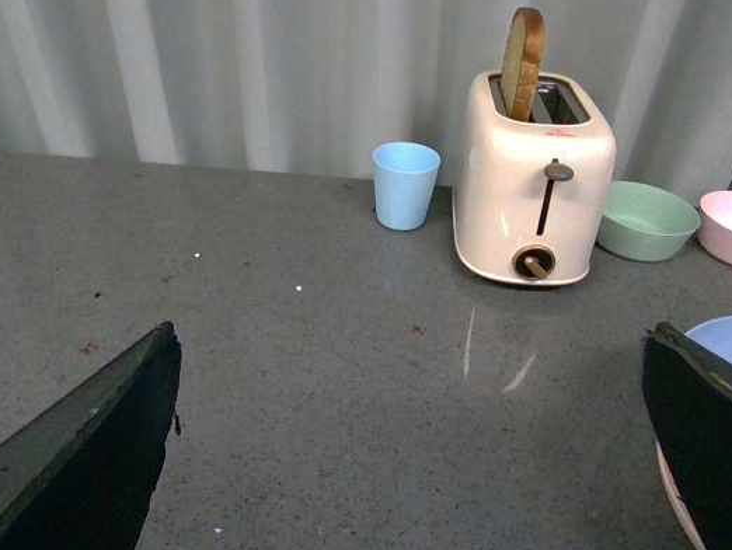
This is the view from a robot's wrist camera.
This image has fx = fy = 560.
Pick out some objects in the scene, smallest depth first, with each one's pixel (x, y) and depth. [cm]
- cream toaster: [529, 197]; 49.9 cm
- bread slice: [526, 39]; 51.2 cm
- blue cup: [405, 173]; 60.2 cm
- green bowl: [640, 222]; 66.3 cm

